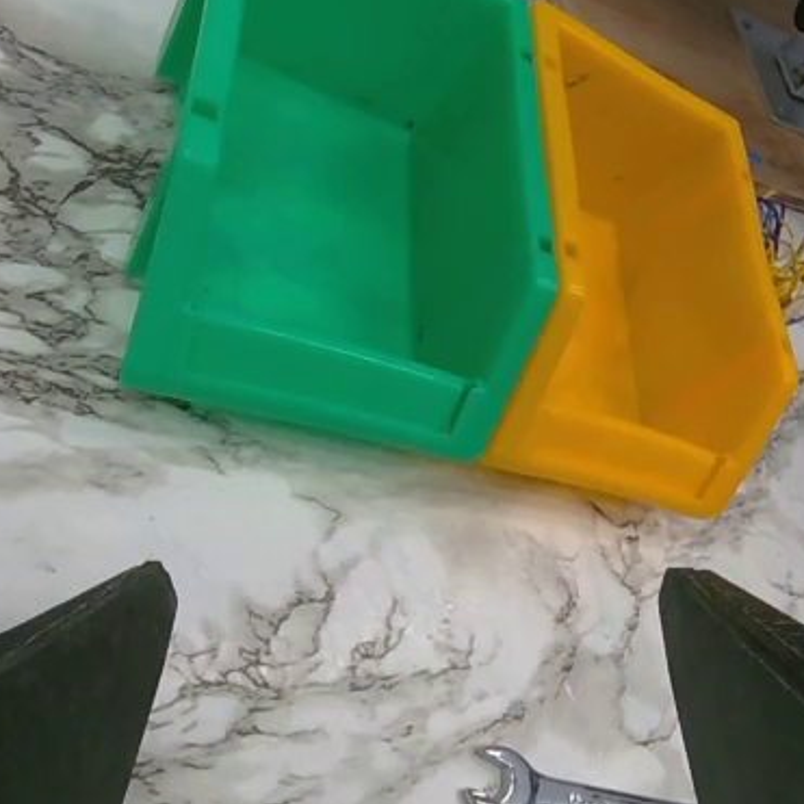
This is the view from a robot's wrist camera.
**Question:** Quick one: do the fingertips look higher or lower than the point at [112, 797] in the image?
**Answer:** Higher.

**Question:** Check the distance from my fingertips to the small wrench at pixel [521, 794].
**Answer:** 6.4 inches.

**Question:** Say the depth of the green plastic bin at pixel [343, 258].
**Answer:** 13.0 inches.

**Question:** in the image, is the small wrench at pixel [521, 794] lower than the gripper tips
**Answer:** Yes.

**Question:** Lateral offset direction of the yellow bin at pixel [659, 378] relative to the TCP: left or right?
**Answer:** Right.

